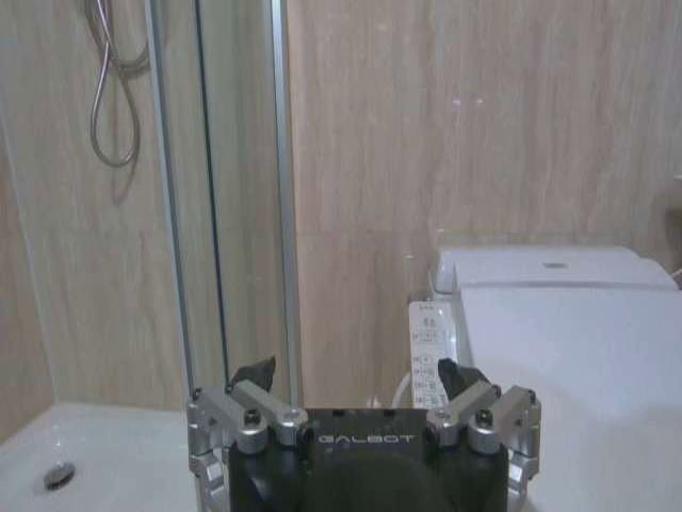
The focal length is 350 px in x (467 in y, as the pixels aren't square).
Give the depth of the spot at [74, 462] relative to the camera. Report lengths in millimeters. ~1027 mm
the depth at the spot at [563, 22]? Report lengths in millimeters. ~803 mm
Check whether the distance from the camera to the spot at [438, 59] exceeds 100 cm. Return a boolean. false
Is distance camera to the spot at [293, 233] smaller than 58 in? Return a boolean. true
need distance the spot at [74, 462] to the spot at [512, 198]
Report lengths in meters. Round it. ~1.37 m
